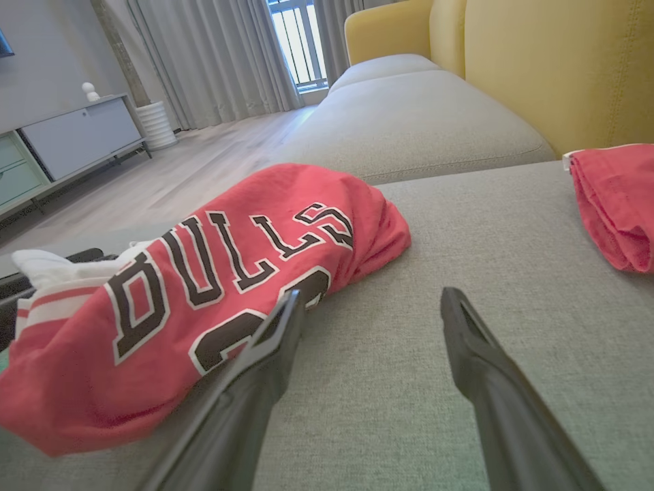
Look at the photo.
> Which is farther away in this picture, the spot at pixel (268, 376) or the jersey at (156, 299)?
jersey at (156, 299)
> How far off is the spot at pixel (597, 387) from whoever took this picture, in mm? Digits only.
133
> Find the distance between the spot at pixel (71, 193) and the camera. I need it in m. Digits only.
2.517
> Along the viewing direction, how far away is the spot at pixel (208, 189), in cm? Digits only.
187.3
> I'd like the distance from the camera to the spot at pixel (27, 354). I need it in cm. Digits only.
13.8
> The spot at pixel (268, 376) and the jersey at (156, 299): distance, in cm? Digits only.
10.7
